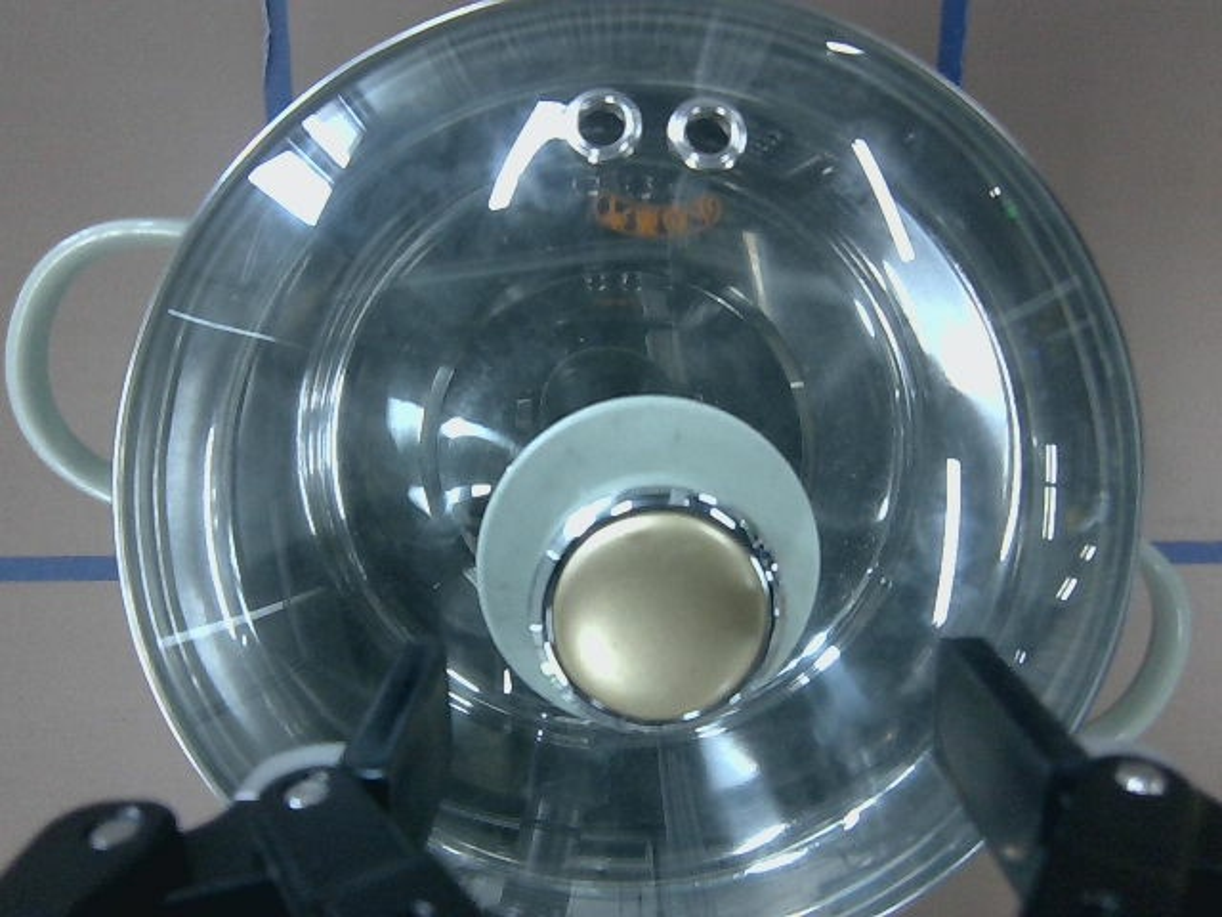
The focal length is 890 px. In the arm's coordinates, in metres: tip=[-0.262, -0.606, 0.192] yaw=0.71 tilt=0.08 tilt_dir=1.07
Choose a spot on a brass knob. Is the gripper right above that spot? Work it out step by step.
Brass knob: at (661, 621)
Spot straight below the gripper: (691, 672)
Gap right in the picture ~ -0.006 m
Gap up in the picture ~ 0.010 m
Picture right, in the arm's axes = (cos(yaw), sin(yaw)) = (cos(0.71), sin(0.71)) = (0.758, 0.652)
Picture up, in the arm's axes = (-sin(yaw), cos(yaw)) = (-0.652, 0.758)
Move = gap right * picture right + gap up * picture up = -0.006 * (0.758, 0.652) + 0.010 * (-0.652, 0.758) = (-0.011, 0.004) m
Goal = tip + move = (-0.262, -0.606) + (-0.011, 0.004) = (-0.273, -0.602) m
Length of the move = sqrt((-0.011)**2 + 0.004**2) = 0.012 m
Lined up (within 0.02 m)? 0.012 < 0.02, so yes
